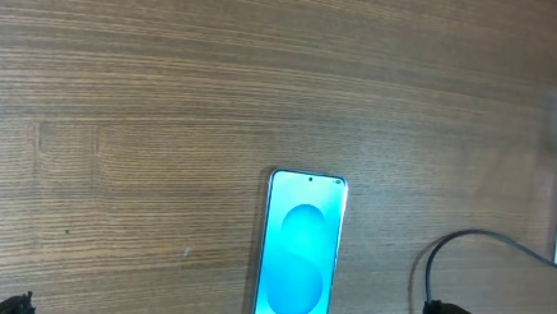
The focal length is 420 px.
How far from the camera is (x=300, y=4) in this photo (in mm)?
342

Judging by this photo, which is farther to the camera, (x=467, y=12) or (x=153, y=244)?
(x=467, y=12)

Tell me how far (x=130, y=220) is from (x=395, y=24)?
0.282m

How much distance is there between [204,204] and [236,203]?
0.026m

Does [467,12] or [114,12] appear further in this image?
[467,12]

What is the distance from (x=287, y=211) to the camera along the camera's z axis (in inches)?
13.05

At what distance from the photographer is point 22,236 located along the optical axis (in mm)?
255

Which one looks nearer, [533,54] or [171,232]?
[171,232]

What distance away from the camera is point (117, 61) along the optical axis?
11.05 inches

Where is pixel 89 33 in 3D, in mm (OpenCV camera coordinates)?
(-128, -84, 272)

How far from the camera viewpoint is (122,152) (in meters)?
0.283

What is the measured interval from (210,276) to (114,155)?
0.386ft

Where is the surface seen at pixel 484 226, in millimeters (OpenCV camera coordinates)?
(210, 72, 441)

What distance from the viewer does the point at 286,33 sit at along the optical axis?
337 mm

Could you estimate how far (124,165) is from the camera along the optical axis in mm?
283

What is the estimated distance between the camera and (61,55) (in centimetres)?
26.5

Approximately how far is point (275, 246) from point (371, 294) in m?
0.114

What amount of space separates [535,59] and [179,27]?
381 mm

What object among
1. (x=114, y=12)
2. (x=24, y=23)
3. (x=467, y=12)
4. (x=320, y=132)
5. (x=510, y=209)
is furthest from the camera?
(x=510, y=209)

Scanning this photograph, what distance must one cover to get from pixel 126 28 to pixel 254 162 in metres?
0.135

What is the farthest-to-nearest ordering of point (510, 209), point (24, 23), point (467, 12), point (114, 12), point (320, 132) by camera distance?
point (510, 209) > point (467, 12) > point (320, 132) > point (114, 12) > point (24, 23)

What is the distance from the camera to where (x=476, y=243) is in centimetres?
43.7

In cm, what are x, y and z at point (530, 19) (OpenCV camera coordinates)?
(26.0, -14.2, 46.0)
